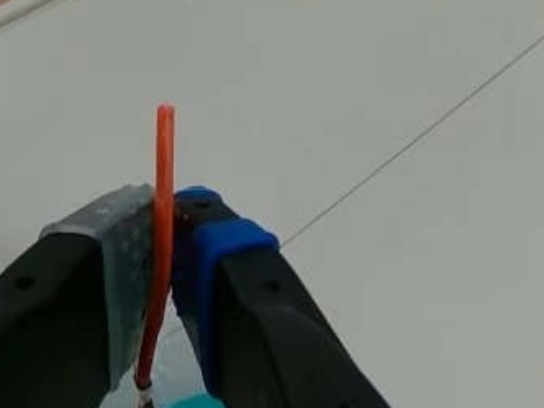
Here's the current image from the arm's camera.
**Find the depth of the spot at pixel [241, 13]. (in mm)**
approx. 430 millimeters

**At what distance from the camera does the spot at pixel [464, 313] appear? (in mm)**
approx. 299 millimeters

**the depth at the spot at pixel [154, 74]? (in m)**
approx. 0.396 meters

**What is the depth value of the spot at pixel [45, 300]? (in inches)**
approx. 3.3 inches

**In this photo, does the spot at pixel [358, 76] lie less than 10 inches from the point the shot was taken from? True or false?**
false

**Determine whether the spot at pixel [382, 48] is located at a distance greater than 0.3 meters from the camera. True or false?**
true

